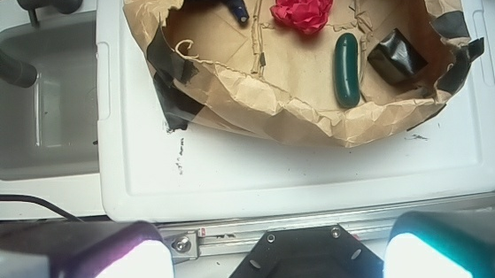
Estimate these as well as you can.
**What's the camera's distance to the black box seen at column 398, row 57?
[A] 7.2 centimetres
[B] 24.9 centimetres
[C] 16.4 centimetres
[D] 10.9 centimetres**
B

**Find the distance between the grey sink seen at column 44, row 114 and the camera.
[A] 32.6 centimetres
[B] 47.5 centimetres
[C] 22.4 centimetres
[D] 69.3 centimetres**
A

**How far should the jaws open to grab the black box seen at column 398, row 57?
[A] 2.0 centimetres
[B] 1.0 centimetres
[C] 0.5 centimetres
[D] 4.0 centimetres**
D

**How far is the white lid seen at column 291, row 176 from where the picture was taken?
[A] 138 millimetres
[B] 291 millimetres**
B

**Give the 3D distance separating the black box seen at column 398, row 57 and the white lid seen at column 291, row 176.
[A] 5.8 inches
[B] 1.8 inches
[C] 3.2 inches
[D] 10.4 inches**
A

